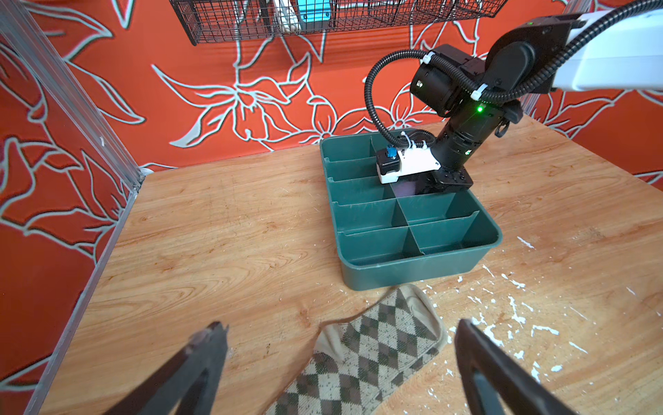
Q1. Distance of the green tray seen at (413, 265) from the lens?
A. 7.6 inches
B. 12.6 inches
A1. B

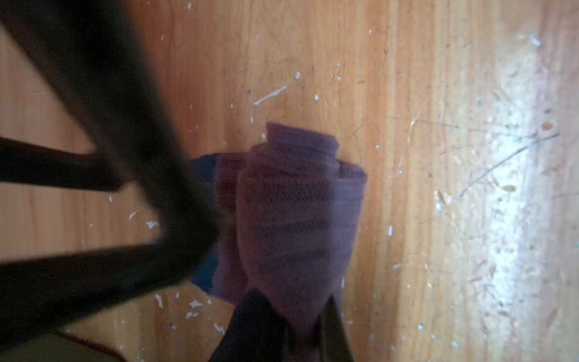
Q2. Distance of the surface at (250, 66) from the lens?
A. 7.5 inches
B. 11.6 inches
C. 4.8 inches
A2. C

